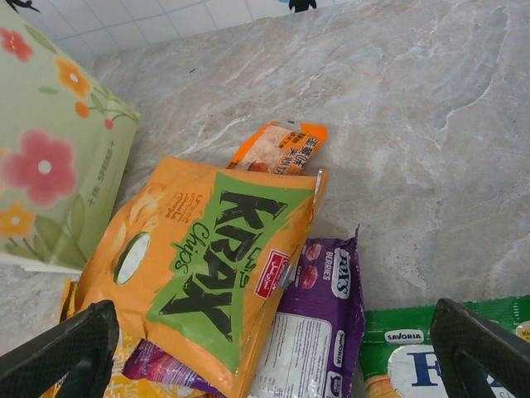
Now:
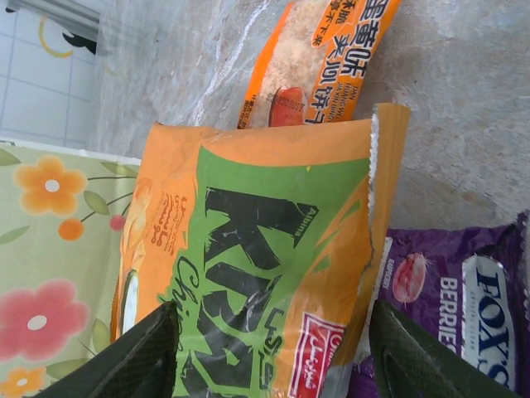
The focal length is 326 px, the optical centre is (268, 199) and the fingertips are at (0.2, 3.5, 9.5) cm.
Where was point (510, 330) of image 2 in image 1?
[349, 274]
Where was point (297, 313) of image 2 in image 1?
[268, 249]
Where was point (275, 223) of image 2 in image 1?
[265, 208]
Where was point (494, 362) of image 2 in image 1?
[343, 284]
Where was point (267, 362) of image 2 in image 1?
[246, 275]
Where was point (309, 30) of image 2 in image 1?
[276, 140]
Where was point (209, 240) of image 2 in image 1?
[221, 214]
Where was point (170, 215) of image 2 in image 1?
[183, 204]
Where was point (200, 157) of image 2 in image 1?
[218, 177]
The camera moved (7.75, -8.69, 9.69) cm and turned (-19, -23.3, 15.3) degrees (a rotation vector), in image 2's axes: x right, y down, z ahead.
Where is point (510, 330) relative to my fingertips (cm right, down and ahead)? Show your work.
In image 1: (349, 274)
Lens distortion: small
With the camera's turn undone = (349, 274) rotated by (19, 23.3, -15.3) degrees = (520, 119)
Disparity in y = 119 - 330 = -211 px
Pixels from centre = 119 - 199 = -80 px
Depth = (focal length * move down - pixels from centre * move ahead) / disparity = (326 * (-8.69) - (-80) * 9.69) / (-211) = (-2832.94 - (-775.2)) / (-211) = -2057.74 / (-211) = 9.8 cm
Right of the camera ~ 7.4 cm
Down from the camera ~ 4.0 cm
Offset = (right, down, depth) - fingertips = (7.4, 4.0, 9.8) - (0.2, 3.5, 9.5) = (7.2, 0.5, 0.3) cm
Would the fingertips close on that exact spot? no
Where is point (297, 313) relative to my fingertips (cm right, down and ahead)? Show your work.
In image 1: (268, 249)
Lens distortion: small
With the camera's turn undone = (268, 249) rotated by (19, 23.3, -15.3) degrees = (408, 118)
Disparity in y = 118 - 313 = -195 px
Pixels from centre = 118 - 199 = -81 px
Depth = (focal length * move down - pixels from centre * move ahead) / disparity = (326 * (-8.69) - (-81) * 9.69) / (-195) = (-2832.94 - (-784.89)) / (-195) = -2048.05 / (-195) = 10.5 cm
Right of the camera = (x - centre x) * depth / focal length = (297 - 268) * 10.5 / 326 = 0.9 cm
Down from the camera = (y - centre y) * depth / focal length = (313 - 199) * 10.5 / 326 = 3.7 cm
Offset = (right, down, depth) - fingertips = (0.9, 3.7, 10.5) - (0.2, 3.5, 9.5) = (0.7, 0.2, 1.0) cm
Would the fingertips close on that exact spot? maybe
